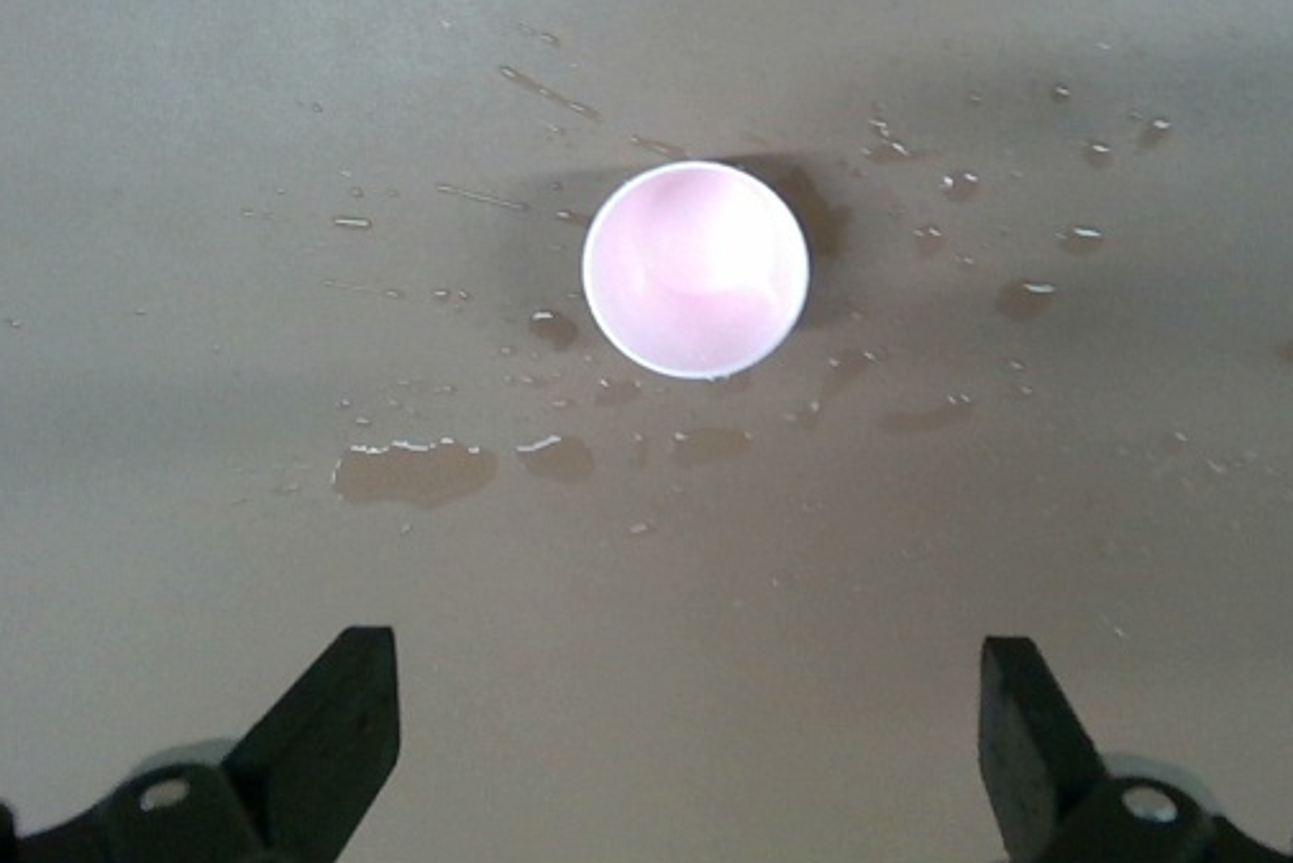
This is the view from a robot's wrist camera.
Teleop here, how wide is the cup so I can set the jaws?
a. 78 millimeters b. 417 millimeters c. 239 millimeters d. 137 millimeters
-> a
